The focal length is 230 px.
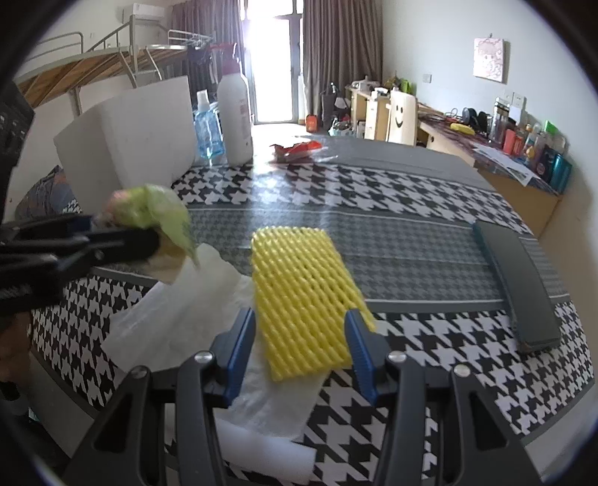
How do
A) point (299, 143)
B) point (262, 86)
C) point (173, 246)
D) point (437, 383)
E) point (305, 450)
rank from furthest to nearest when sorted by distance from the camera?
point (262, 86) → point (299, 143) → point (173, 246) → point (305, 450) → point (437, 383)

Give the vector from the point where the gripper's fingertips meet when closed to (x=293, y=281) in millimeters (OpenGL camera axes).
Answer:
(-5, 19, -19)

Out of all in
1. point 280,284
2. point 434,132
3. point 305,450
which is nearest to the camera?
point 305,450

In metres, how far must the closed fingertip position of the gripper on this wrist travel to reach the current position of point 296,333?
0.010

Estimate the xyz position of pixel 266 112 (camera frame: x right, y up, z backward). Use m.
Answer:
(-0.555, 2.360, -3.255)

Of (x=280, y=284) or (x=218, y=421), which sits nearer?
(x=218, y=421)

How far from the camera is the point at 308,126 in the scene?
292.0 cm

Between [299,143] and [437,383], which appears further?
[299,143]

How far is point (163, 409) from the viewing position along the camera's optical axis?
0.198 ft

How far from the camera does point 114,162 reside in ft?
0.574

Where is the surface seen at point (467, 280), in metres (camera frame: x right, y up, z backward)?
(0.147, -0.023, -0.161)

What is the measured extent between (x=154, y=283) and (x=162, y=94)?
249 millimetres

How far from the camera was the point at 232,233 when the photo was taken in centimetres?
20.8

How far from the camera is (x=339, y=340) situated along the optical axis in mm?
123

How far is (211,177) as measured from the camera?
301 mm

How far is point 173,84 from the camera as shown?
220 millimetres

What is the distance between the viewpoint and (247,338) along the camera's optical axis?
98mm

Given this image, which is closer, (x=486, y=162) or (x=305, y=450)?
(x=305, y=450)

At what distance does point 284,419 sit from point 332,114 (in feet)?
10.916

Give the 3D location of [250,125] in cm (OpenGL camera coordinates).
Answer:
(-7.4, 19.4, -29.9)

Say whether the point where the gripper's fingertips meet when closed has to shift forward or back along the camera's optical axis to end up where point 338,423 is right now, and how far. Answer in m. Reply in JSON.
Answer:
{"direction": "back", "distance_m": 0.032}

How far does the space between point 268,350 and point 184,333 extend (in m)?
0.059

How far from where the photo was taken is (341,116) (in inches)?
101.86

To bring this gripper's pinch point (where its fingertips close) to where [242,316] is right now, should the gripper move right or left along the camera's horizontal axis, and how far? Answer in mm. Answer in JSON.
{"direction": "left", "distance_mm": 29}

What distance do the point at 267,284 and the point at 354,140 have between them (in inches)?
15.39

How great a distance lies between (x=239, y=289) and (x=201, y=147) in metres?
0.318

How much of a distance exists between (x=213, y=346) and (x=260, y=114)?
13.248 ft
